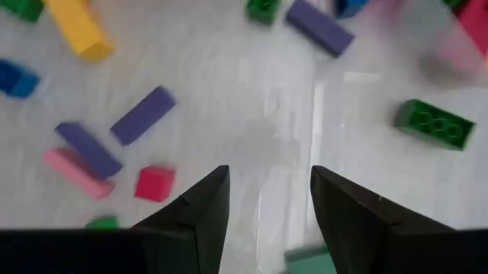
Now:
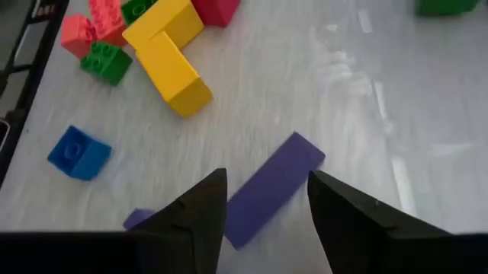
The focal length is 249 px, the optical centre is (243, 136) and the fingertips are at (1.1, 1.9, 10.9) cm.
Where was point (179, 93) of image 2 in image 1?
[87, 50]
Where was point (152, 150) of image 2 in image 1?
[72, 83]
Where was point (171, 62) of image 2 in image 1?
[80, 22]
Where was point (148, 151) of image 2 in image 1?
[68, 84]
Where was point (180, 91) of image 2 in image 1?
[87, 48]
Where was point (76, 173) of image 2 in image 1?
[13, 93]
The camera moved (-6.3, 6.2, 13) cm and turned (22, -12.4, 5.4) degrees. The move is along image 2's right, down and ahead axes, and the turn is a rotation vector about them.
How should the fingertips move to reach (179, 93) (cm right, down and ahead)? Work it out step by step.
Same point in image 1: (87, 50)
Lens distortion: small
Corrected for the turn = (87, 50) rotated by (-22, 12.4, -5.4) degrees = (157, 163)
Disparity in y = 163 − 93 = 70 px
Pixels from centre = 163 − 136 = 27 px
Depth = (focal length × move down − pixels from centre × move ahead) / disparity = (249 × 6.2 − 27 × 13) / 70 = (1543.8 − 351) / 70 = 1192.8 / 70 = 17.0 cm
Right of the camera = (x − centre x) × depth / focal length = (179 − 243) × 17.0 / 249 = -4.4 cm
Down from the camera = (y − centre y) × depth / focal length = (93 − 136) × 17.0 / 249 = -2.9 cm
Offset = (right, down, depth) − fingertips = (-4.4, -2.9, 17.0) − (1.1, 1.9, 10.9) = (-5.5, -4.8, 6.1) cm
Between the fingers? no
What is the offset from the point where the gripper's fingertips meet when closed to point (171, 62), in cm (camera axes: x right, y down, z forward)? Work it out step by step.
Same point in image 1: (80, 22)
Lens distortion: small
Corrected for the turn = (80, 22) rotated by (-22, 12.4, -5.4) degrees = (154, 141)
Disparity in y = 141 − 62 = 79 px
Pixels from centre = 141 − 136 = 5 px
Depth = (focal length × move down − pixels from centre × move ahead) / disparity = (249 × 6.2 − 5 × 13) / 79 = (1543.8 − 65) / 79 = 1478.8 / 79 = 18.7 cm
Right of the camera ≈ -5.5 cm
Down from the camera ≈ -5.7 cm
Offset = (right, down, depth) − fingertips = (-5.5, -5.7, 18.7) − (1.1, 1.9, 10.9) = (-6.6, -7.6, 7.8) cm
Between the fingers? no
